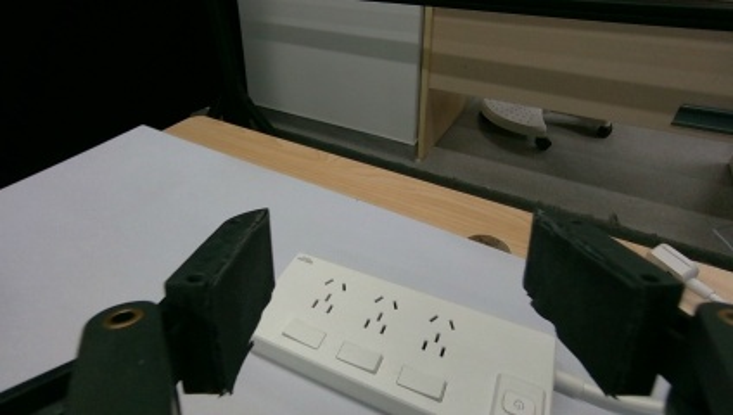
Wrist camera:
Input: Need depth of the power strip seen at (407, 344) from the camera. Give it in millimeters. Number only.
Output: 259
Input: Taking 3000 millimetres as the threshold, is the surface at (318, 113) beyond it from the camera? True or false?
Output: false
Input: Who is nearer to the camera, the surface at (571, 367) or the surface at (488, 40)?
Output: surface at (571, 367)
